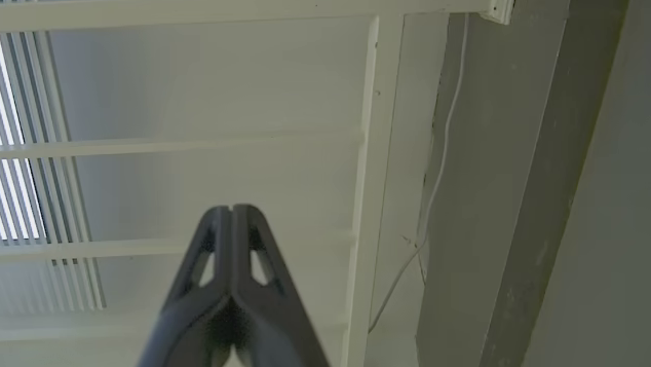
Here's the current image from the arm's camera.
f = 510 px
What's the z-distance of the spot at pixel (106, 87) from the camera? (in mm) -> 890 millimeters
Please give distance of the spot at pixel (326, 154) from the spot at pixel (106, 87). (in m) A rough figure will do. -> 0.45 meters
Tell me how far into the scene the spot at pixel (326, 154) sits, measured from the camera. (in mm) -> 1048 millimeters
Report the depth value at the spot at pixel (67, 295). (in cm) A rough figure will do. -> 101 centimeters
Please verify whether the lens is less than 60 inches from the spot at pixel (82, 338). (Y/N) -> Y
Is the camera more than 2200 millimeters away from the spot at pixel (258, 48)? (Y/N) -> N
